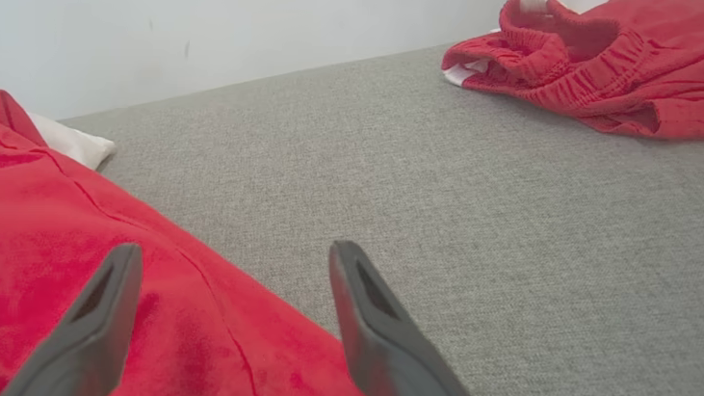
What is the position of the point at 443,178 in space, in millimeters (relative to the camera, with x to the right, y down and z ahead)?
(44, -9, 250)

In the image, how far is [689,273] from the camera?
19.6 cm

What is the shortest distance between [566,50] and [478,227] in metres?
0.126

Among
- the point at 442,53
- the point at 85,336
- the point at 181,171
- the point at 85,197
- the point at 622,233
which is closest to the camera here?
the point at 85,336

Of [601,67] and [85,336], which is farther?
[601,67]

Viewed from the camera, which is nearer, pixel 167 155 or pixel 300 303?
pixel 300 303

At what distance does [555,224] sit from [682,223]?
4.8 cm

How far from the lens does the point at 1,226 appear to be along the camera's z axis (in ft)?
0.522

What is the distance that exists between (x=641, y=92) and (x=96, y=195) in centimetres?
26.0

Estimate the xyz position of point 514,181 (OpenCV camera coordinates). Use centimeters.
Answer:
(7.5, -0.7, 24.5)

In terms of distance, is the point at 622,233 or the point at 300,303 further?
the point at 622,233

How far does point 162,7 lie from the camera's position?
1.702 ft

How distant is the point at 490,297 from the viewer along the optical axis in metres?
0.190

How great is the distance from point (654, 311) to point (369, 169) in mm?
137

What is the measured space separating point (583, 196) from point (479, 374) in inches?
4.28

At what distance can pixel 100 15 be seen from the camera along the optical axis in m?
0.511

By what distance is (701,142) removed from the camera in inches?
10.37

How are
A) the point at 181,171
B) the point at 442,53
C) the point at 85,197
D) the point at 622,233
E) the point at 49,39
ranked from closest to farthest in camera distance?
the point at 85,197 → the point at 622,233 → the point at 181,171 → the point at 442,53 → the point at 49,39

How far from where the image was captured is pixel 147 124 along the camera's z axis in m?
0.353

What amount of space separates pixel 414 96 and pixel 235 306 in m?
0.217

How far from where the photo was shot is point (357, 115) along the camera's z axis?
318 millimetres

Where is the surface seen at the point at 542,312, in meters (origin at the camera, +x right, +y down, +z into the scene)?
(0.068, 0.042, 0.184)

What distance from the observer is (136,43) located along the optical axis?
20.95 inches
